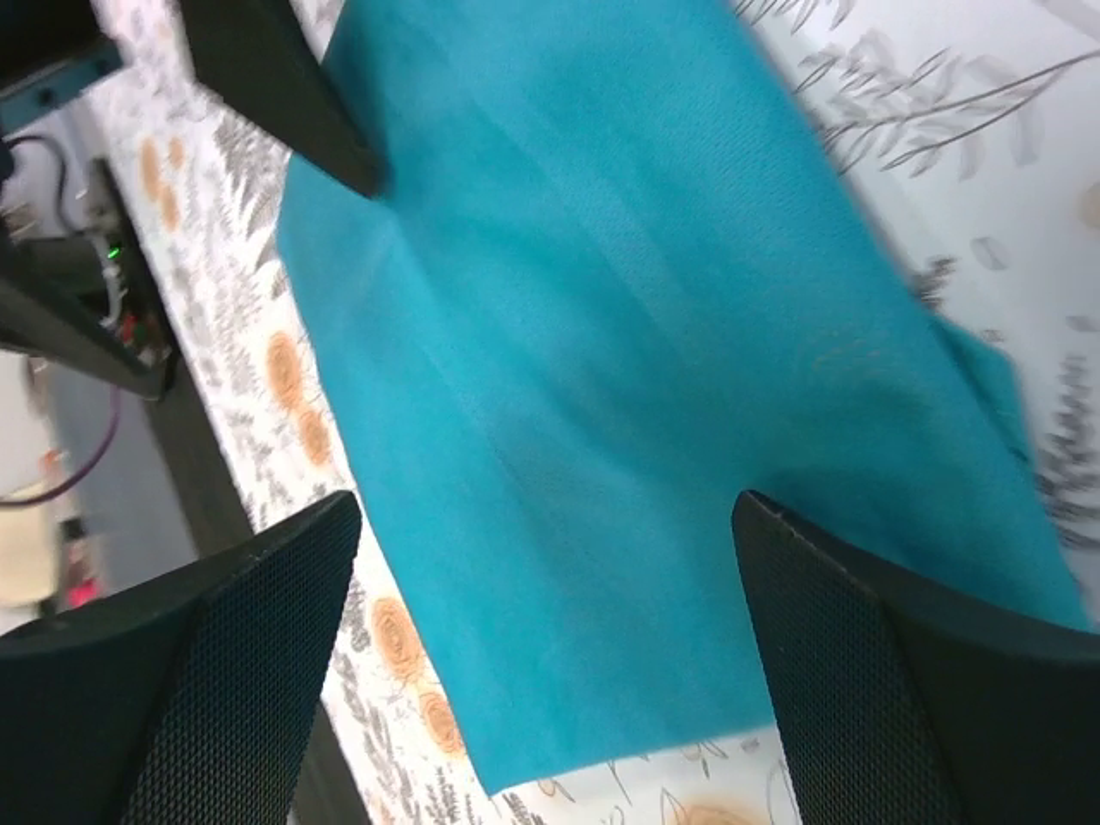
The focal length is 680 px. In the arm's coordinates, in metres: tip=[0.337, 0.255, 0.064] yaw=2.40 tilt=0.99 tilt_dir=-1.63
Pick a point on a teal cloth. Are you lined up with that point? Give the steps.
Teal cloth: at (612, 310)
Where the gripper would land if lowered straight down: (640, 477)
Offset right in the picture ~ -0.008 m
Offset up in the picture ~ 0.043 m
Picture right, in the arm's axes = (cos(yaw), sin(yaw)) = (cos(2.40), sin(2.40)) = (-0.737, 0.675)
Picture up, in the arm's axes = (-sin(yaw), cos(yaw)) = (-0.675, -0.737)
Move = offset right * picture right + offset up * picture up = -0.008 * (-0.737, 0.675) + 0.043 * (-0.675, -0.737) = (-0.023, -0.037) m
New position = tip + move = (0.337, 0.255) + (-0.023, -0.037) = (0.314, 0.218) m
Distance to move = sqrt((-0.023)**2 + (-0.037)**2) = 0.044 m
Lined up (within 0.02 m)? 0.044 >= 0.02, so no
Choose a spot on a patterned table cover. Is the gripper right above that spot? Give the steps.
Patterned table cover: at (956, 110)
Where the gripper would land if lowered straight down: (640, 477)
Offset right in the picture ~ 0.064 m
Offset up in the picture ~ 0.080 m
Picture right, in the arm's axes = (cos(yaw), sin(yaw)) = (cos(2.40), sin(2.40)) = (-0.737, 0.675)
Picture up, in the arm's axes = (-sin(yaw), cos(yaw)) = (-0.675, -0.737)
Move = offset right * picture right + offset up * picture up = 0.064 * (-0.737, 0.675) + 0.080 * (-0.675, -0.737) = (-0.101, -0.016) m
New position = tip + move = (0.337, 0.255) + (-0.101, -0.016) = (0.236, 0.239) m
Distance to move = sqrt((-0.101)**2 + (-0.016)**2) = 0.102 m
Lined up (within 0.02 m)? 0.102 >= 0.02, so no
